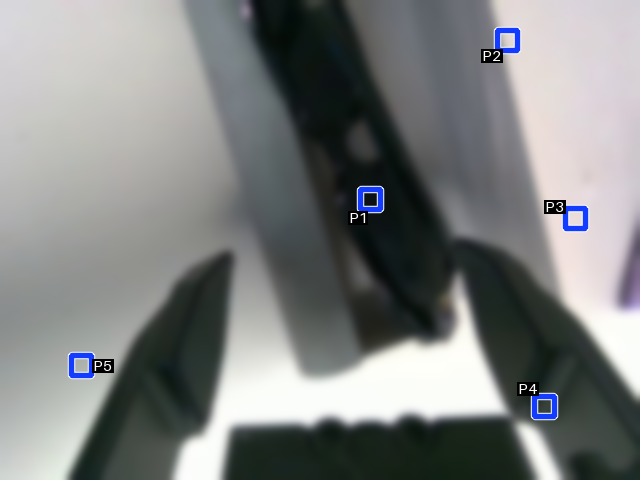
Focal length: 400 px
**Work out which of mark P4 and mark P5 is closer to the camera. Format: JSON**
{"value": "mark P4"}

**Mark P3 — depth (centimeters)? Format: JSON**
{"value_cm": 17.9}

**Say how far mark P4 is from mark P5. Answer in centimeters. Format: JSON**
{"value_cm": 14.3}

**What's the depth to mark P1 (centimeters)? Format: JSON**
{"value_cm": 11.7}

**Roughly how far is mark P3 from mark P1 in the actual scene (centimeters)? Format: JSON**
{"value_cm": 12.0}

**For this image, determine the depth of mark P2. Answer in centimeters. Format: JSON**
{"value_cm": 17.0}

